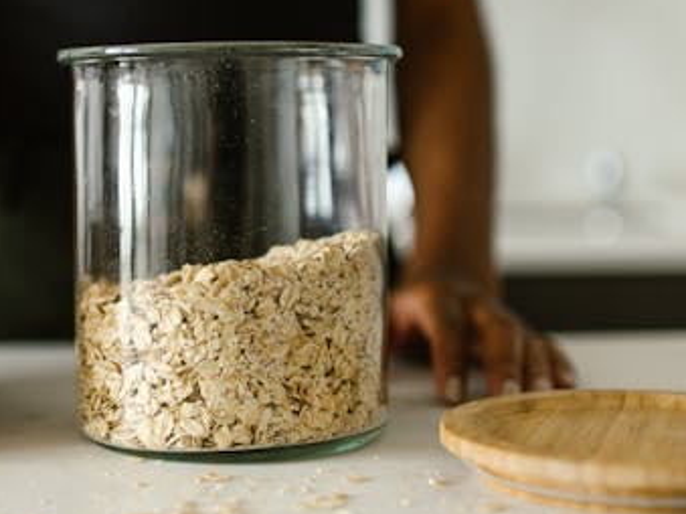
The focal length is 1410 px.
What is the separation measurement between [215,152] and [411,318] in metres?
0.26

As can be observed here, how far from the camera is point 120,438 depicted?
647 millimetres

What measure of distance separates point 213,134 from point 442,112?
1.60ft

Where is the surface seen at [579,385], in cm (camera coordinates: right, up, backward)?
(14, -7, -83)

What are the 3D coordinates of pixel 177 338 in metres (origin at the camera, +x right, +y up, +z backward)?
(-0.07, -0.04, -0.63)

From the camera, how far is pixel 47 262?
113 centimetres

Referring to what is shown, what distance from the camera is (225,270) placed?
632 millimetres

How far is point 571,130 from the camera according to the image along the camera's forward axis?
2.28m

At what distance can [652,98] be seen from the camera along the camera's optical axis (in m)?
2.29

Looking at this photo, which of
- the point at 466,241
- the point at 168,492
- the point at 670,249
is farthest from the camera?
the point at 670,249

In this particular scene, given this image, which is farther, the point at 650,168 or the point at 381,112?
the point at 650,168

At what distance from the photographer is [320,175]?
2.18ft

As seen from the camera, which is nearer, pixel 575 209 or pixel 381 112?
pixel 381 112

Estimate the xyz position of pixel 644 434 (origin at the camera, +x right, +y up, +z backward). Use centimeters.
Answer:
(13, -8, -65)

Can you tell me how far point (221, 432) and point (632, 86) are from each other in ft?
5.81

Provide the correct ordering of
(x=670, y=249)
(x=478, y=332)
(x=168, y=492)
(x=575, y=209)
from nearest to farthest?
1. (x=168, y=492)
2. (x=478, y=332)
3. (x=670, y=249)
4. (x=575, y=209)

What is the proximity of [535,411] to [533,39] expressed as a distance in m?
1.65

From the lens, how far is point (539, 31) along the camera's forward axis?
7.41 ft

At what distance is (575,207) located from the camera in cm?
227

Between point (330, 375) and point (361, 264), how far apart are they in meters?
0.05

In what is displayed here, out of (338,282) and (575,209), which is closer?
(338,282)

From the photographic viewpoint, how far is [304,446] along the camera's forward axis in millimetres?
647

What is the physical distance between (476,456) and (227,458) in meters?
0.12
